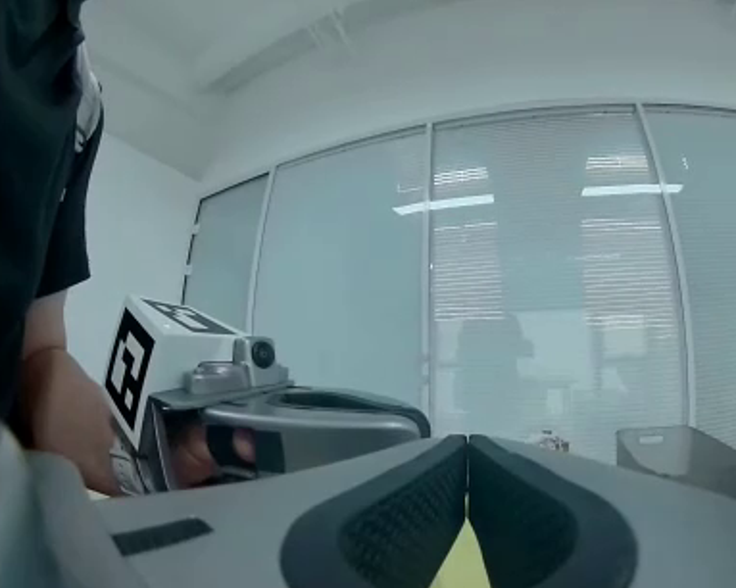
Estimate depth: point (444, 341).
118.1 centimeters.

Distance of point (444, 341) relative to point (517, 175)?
81.4 centimeters.

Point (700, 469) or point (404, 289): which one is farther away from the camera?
Point (404, 289).

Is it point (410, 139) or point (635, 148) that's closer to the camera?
Point (635, 148).

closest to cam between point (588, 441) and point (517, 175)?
Point (588, 441).

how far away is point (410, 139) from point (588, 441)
165.1 centimeters.

